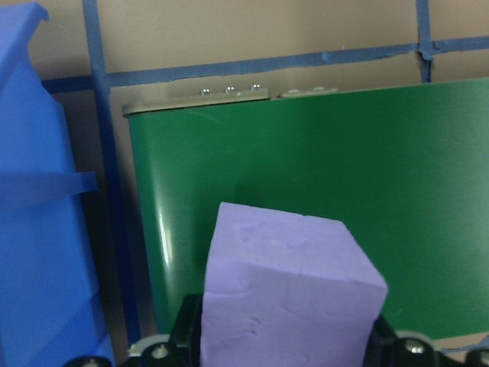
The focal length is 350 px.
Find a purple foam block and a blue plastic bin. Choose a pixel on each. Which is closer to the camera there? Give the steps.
Purple foam block: pixel (294, 293), depth: about 12.6 cm
Blue plastic bin: pixel (51, 316), depth: about 17.8 cm
Compare the depths: 12.6 < 17.8
Answer: purple foam block
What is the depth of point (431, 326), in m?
0.20
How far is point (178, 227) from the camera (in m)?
0.19
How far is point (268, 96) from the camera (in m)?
0.19
